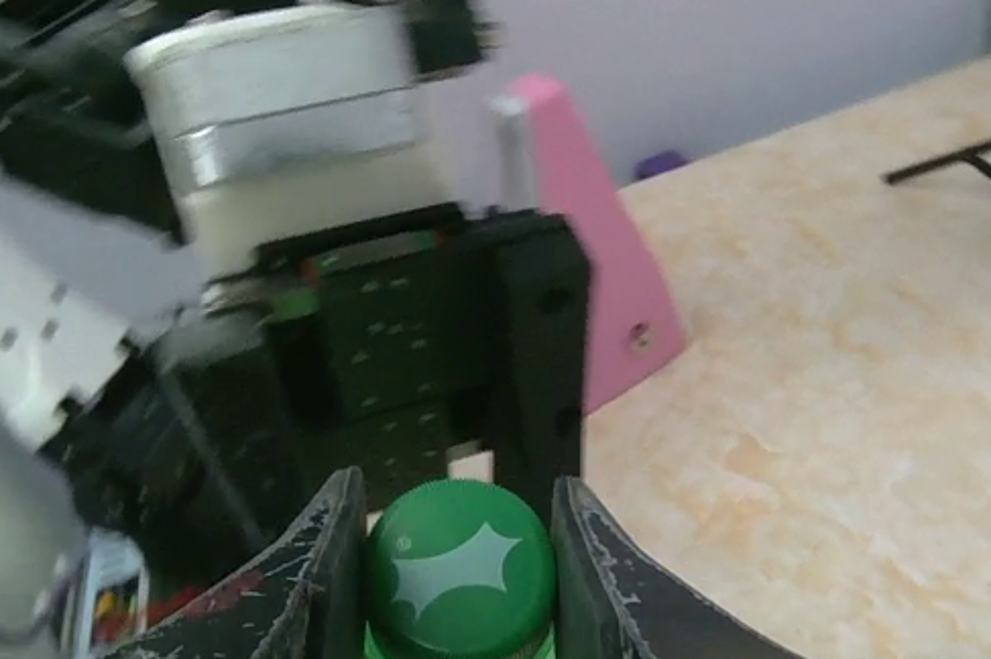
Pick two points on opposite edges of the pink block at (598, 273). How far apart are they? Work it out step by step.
Real span ≈ 20.3 cm
Edges: (525, 76), (639, 381)
Span in pixels = √((639 − 525)² + (381 − 76)²) = 326 px
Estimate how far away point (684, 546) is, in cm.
47.2
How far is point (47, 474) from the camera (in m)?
0.65
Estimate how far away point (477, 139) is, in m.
0.77
